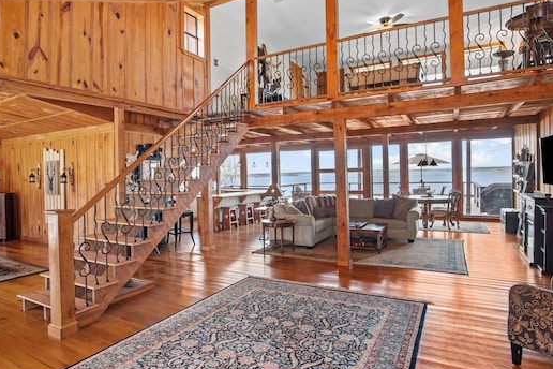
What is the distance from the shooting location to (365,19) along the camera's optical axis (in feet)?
28.1

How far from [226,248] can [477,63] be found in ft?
31.4

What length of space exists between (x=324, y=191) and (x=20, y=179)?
344 inches

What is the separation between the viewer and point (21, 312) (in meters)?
3.69

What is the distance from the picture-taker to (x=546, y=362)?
272 centimetres

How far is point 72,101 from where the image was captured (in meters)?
4.94

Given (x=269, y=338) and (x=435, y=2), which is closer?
(x=269, y=338)

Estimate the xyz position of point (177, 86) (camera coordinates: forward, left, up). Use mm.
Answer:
(6475, 1888, 1862)

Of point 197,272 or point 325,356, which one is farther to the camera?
point 197,272

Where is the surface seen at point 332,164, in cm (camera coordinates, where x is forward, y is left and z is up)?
(1219, -196, 70)

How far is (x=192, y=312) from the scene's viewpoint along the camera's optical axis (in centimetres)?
365

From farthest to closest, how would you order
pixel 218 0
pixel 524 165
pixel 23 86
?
pixel 524 165 > pixel 218 0 > pixel 23 86

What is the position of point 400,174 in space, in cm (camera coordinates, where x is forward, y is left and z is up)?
(1123, -395, 33)

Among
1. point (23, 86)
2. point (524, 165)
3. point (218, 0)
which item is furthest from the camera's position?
point (524, 165)

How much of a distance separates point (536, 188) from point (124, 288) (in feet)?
26.4

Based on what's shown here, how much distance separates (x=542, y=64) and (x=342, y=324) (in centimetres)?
420

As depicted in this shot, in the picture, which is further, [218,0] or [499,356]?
[218,0]

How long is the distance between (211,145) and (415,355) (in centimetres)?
423

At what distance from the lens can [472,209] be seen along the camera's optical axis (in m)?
10.4

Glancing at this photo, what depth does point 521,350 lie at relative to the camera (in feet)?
8.65

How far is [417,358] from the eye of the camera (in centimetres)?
274

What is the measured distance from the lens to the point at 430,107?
5.08 m

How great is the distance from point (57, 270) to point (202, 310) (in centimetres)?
146
